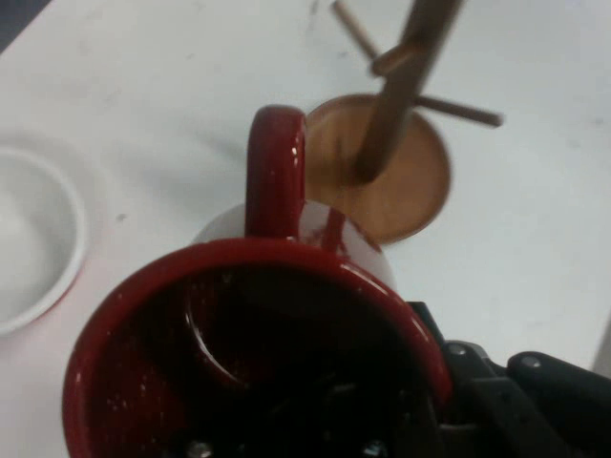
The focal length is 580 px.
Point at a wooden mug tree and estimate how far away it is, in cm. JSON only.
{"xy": [393, 143], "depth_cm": 45.7}
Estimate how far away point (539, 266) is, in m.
0.514
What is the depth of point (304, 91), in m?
0.553
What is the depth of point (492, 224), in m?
0.524
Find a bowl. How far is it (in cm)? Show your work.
Location: (33, 239)
Edge pixels: (44, 161), (44, 312)
Apparent span = 312 - 161 = 151 px
True span ≈ 11.8 cm
Distance from the camera = focal length × true span / apparent span = 580 × 11.8 / 151 = 45.3 cm
